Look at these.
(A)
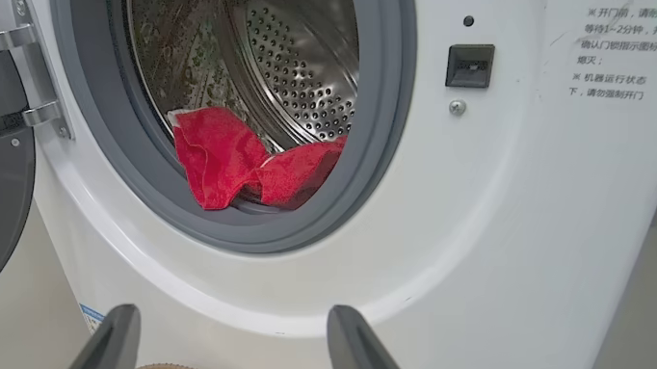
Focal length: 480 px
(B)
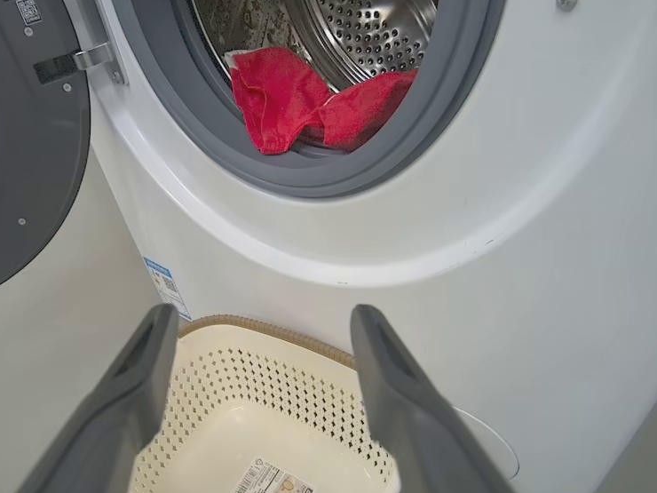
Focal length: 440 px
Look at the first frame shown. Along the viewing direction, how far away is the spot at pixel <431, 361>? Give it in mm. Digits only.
334

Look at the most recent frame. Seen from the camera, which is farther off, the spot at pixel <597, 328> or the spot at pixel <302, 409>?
spot at pixel <302, 409>

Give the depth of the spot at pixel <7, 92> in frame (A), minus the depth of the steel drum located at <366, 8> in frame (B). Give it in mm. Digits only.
-148

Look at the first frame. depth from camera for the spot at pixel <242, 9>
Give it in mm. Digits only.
626

